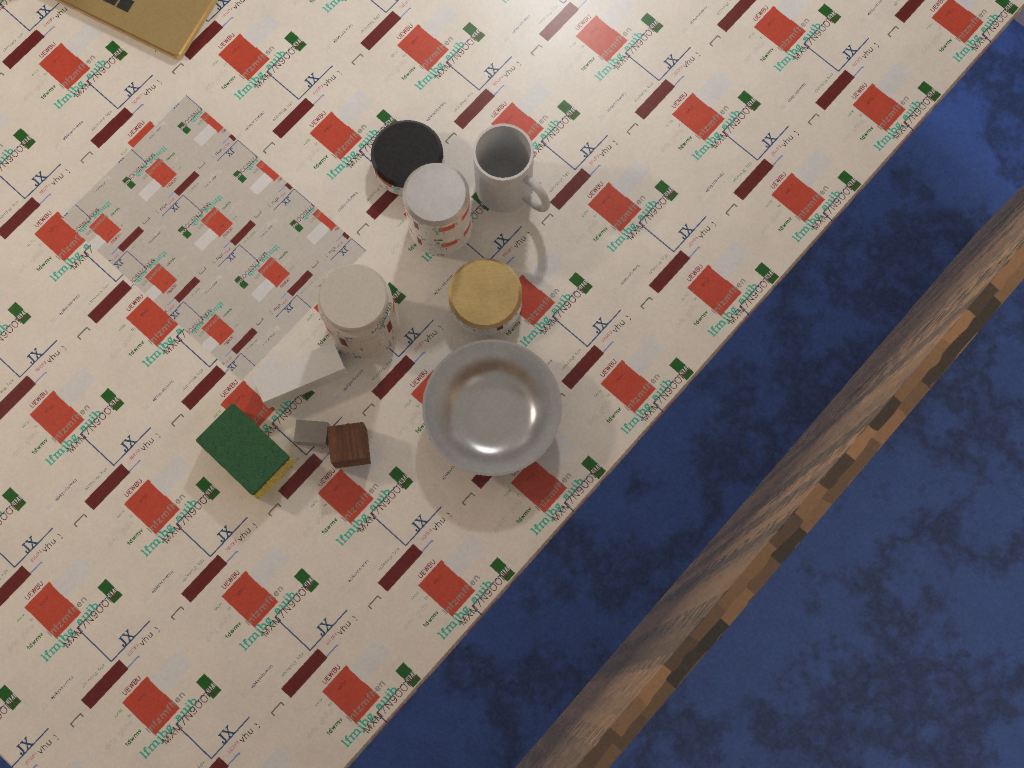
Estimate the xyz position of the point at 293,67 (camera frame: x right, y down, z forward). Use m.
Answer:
(-0.265, -0.384, 1.649)

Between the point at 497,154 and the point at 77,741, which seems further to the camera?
the point at 497,154

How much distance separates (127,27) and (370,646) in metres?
0.80

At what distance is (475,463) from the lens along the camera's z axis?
1515 mm

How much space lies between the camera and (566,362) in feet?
5.13

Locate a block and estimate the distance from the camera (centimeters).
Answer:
(348, 445), 150.1 centimeters

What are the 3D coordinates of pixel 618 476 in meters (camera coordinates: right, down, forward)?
(0.184, 0.159, 2.342)

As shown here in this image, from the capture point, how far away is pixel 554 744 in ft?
5.50

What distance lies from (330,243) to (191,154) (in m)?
0.20

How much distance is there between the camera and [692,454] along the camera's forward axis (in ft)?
7.71

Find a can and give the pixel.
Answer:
[403, 152]

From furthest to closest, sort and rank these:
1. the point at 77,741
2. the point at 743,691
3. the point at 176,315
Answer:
the point at 743,691 > the point at 176,315 > the point at 77,741

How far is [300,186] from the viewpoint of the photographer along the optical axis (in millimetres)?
1614

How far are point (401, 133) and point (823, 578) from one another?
3.777 feet

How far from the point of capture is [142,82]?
5.396ft

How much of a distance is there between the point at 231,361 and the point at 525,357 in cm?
34.0

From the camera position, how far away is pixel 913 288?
241.7 cm

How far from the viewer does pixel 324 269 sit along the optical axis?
159.0cm

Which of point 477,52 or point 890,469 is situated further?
point 890,469
